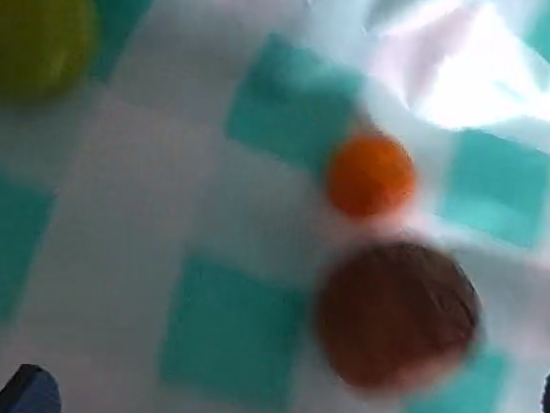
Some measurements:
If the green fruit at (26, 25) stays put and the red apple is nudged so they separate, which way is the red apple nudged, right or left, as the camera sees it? right
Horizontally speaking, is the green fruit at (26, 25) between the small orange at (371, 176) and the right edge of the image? no
